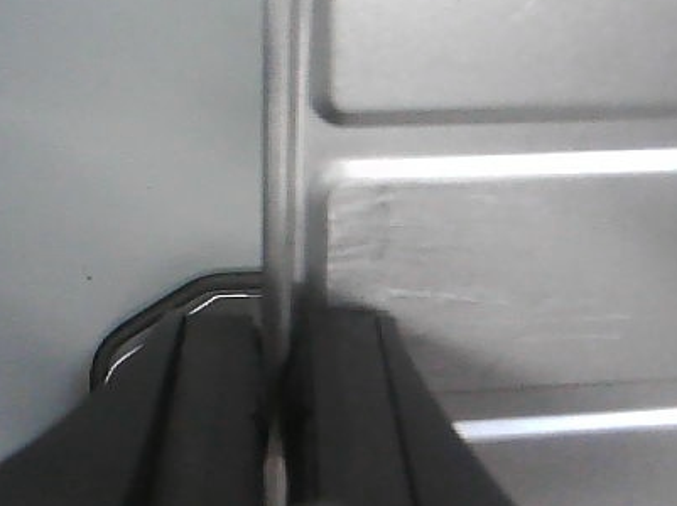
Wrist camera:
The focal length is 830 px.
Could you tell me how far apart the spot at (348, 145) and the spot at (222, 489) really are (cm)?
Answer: about 5.1cm
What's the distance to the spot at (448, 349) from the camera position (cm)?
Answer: about 12.8cm
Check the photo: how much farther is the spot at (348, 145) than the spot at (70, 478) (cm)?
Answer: about 4.0cm
